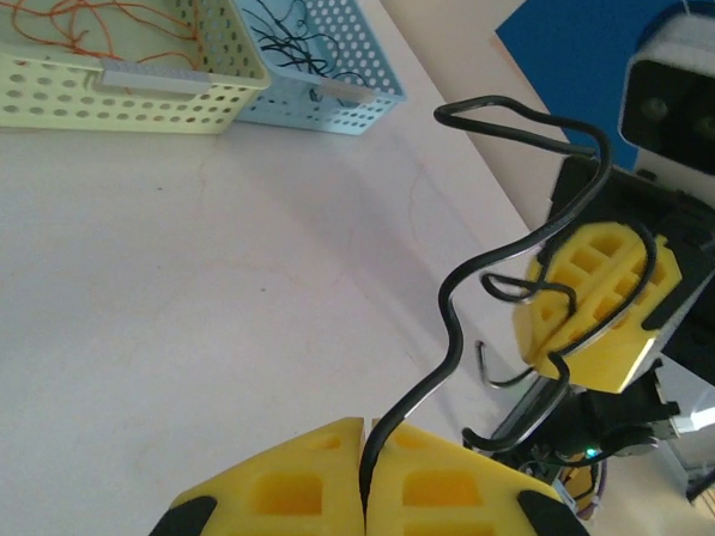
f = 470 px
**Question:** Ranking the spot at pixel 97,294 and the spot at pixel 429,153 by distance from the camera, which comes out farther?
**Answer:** spot at pixel 429,153

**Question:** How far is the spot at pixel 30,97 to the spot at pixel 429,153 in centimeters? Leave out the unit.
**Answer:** 51.5

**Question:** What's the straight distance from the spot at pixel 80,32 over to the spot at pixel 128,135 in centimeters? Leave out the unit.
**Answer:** 10.5

